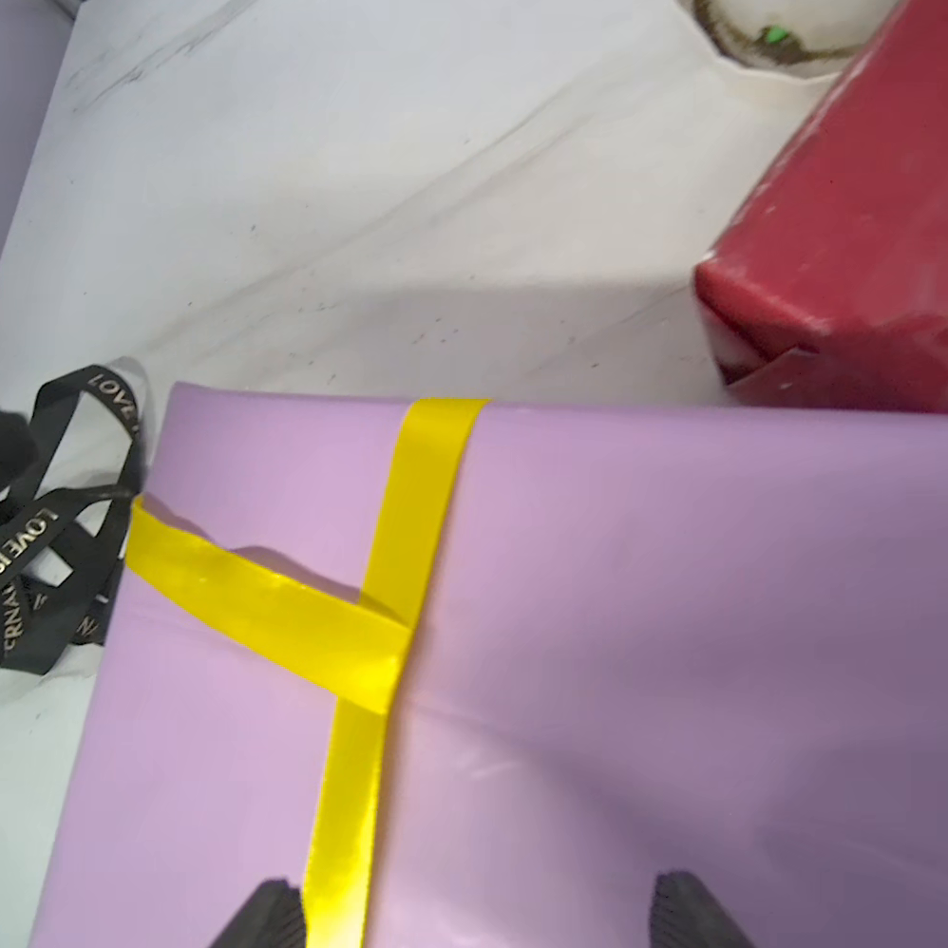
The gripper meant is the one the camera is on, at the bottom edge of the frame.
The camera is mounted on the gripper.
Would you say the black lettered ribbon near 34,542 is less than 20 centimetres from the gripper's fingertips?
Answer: no
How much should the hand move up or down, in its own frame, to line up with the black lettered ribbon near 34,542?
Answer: 9.9 centimetres down
